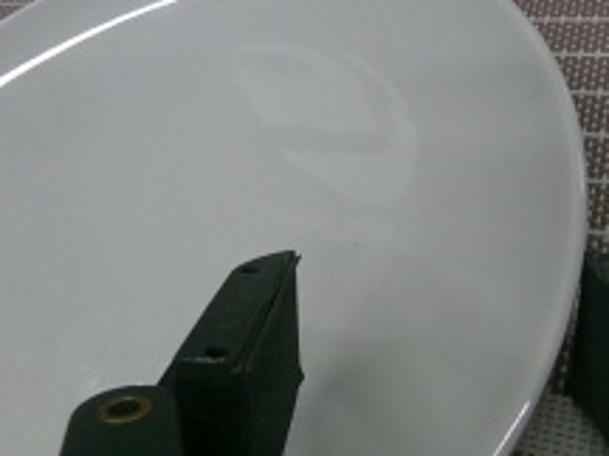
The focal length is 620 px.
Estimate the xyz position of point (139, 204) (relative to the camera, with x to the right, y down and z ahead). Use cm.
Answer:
(-4.1, -0.6, 16.2)

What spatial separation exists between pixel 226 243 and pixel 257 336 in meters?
0.070

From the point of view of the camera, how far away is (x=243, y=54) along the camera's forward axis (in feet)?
0.585

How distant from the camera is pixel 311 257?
0.130 metres

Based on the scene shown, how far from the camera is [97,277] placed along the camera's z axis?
15.3 centimetres

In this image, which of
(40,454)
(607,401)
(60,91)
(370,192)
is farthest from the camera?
(60,91)

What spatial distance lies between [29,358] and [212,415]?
92 millimetres

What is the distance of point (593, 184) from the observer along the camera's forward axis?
12.4 cm

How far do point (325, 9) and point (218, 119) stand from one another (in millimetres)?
42

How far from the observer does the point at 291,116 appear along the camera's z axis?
6.29 inches

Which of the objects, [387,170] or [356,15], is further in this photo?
[356,15]

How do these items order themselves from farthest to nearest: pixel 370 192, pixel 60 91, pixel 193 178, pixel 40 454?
pixel 60 91 → pixel 193 178 → pixel 370 192 → pixel 40 454

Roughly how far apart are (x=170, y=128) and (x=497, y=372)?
121 millimetres

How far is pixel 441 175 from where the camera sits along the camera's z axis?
0.130 metres

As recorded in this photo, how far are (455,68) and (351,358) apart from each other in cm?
7.4

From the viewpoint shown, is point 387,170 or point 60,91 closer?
point 387,170

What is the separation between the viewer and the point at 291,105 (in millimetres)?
162

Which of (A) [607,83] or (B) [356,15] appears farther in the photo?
(B) [356,15]

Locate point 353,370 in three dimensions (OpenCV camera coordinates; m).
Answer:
(0.009, 0.024, 0.103)

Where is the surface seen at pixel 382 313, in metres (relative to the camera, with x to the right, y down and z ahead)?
(0.015, 0.017, 0.117)

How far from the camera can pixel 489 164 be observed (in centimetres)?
12.3

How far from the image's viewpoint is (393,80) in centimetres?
15.1

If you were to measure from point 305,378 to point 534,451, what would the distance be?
41 mm
